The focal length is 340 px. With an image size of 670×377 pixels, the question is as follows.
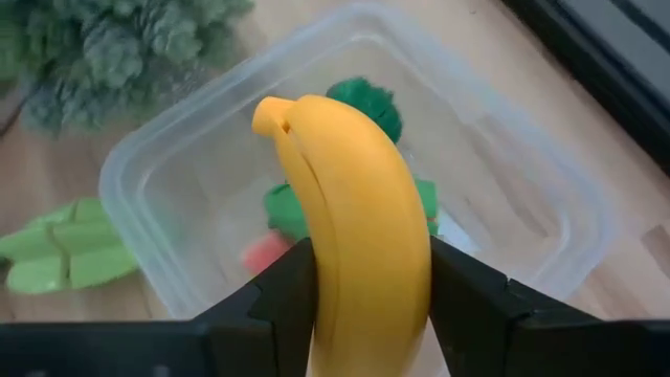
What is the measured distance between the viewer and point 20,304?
7.54 inches

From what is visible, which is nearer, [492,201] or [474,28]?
[492,201]

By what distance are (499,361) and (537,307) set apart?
0.01 meters

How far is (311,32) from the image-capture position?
0.569ft

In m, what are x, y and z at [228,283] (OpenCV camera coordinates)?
(-0.062, 0.054, 0.197)

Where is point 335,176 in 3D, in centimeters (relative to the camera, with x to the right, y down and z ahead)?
(0.0, -0.3, 8.3)

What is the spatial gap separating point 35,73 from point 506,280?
198mm

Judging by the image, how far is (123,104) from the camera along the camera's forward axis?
0.540 ft

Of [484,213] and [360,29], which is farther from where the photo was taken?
[484,213]

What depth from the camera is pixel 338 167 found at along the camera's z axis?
0.273 ft

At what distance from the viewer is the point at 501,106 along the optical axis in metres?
0.16

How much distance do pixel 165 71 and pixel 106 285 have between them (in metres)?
0.13

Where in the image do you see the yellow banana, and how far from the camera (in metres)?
[351,246], 0.083 metres

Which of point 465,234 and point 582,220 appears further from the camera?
point 465,234

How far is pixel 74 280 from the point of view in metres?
0.17

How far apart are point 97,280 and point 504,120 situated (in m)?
0.21

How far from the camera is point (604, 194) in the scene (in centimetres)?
21.9

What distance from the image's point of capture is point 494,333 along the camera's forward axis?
2.49 inches
